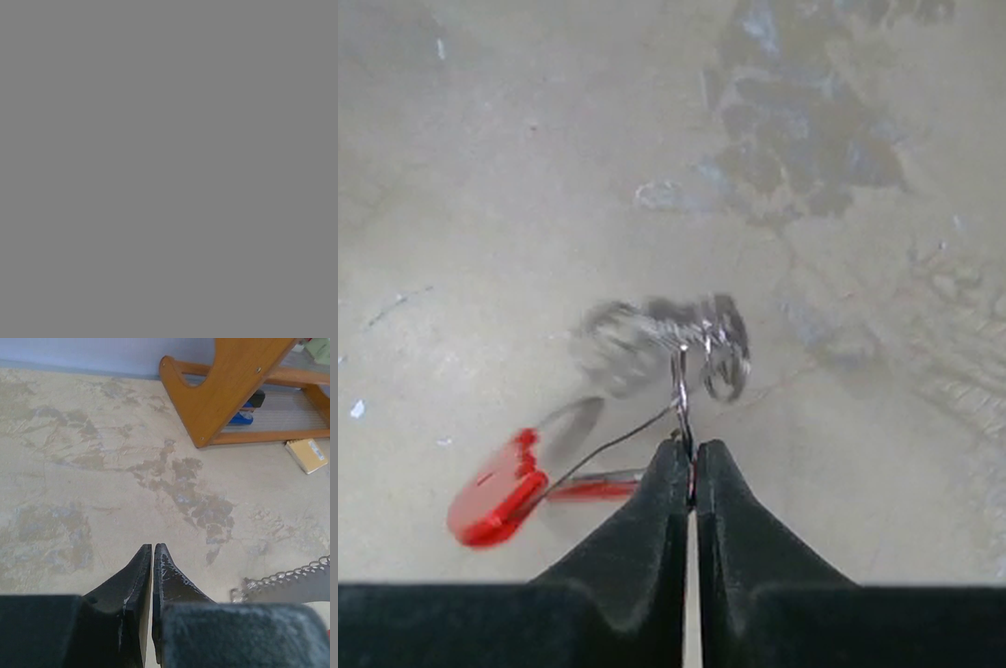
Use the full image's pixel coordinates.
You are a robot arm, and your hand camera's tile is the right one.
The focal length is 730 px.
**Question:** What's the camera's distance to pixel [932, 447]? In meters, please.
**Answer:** 0.298 meters

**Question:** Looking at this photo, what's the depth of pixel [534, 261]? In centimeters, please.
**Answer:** 30.8 centimeters

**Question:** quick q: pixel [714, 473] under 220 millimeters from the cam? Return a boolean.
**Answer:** True

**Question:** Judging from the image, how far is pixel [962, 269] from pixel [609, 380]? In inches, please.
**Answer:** 6.2 inches

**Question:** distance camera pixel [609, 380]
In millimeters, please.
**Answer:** 300 millimeters

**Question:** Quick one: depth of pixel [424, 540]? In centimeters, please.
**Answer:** 28.7 centimeters

